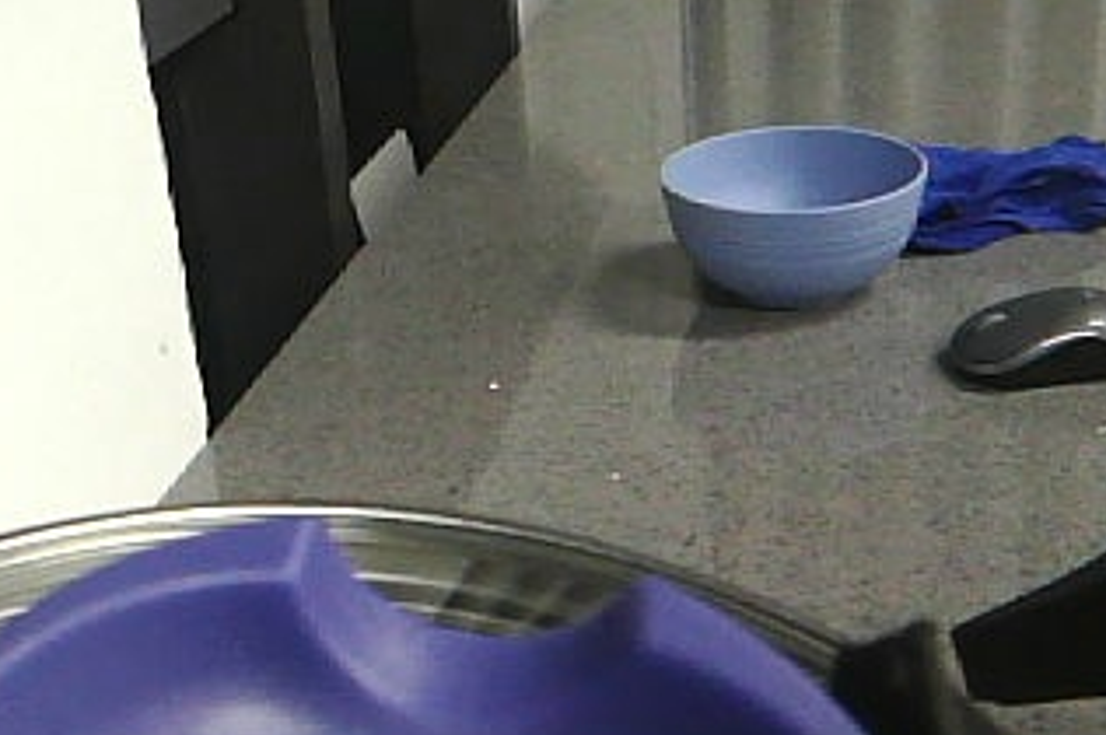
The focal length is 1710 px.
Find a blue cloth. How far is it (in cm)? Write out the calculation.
Position in the image: (1065, 187)
Edge pixels: (1048, 145), (1052, 233)
Apparent span = √((1052 − 1048)² + (233 − 145)²) = 88 px
Real span ≈ 5.4 cm
Depth = focal length × real span ÷ apparent span = 1710 × 5.4 ÷ 88 = 104.9 cm
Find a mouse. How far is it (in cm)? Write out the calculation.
Position in the image: (1044, 334)
Edge pixels: (1041, 292), (1052, 386)
Apparent span = √((1052 − 1041)² + (386 − 292)²) = 95 px
Real span ≈ 4.6 cm
Depth = focal length × real span ÷ apparent span = 1710 × 4.6 ÷ 95 = 82.8 cm
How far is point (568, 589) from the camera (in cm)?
19.7
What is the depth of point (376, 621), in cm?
9.7
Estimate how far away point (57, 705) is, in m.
0.090
